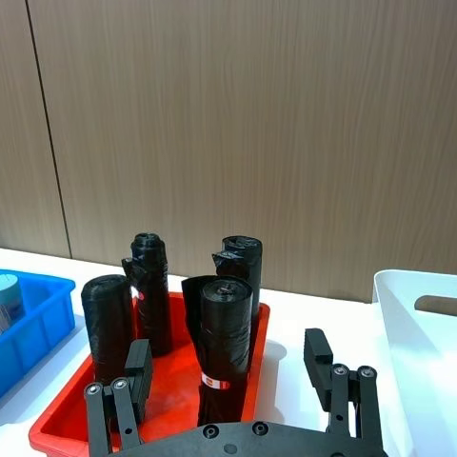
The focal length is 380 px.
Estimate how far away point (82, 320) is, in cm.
56.4
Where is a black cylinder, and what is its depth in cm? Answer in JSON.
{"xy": [105, 295], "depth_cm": 32.9}
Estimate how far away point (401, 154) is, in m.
0.513
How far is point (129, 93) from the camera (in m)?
0.605
